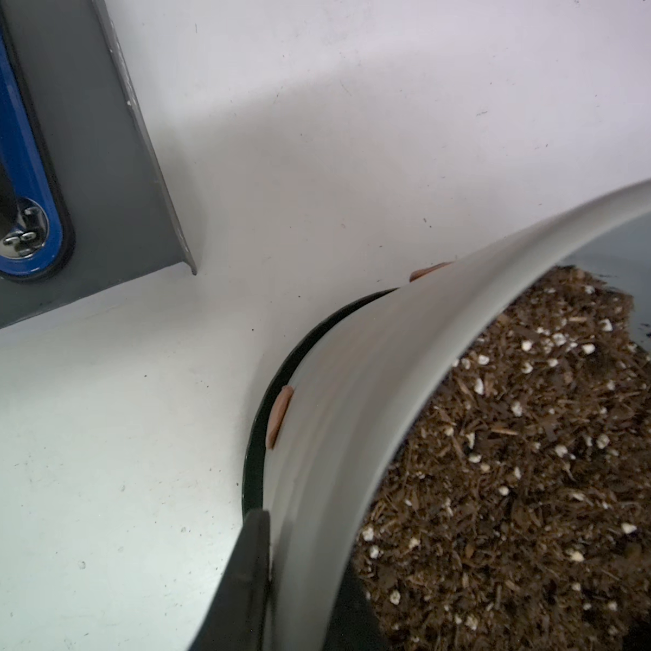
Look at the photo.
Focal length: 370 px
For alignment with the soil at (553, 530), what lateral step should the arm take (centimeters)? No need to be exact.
10cm to the right
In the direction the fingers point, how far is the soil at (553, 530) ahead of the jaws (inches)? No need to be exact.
1in
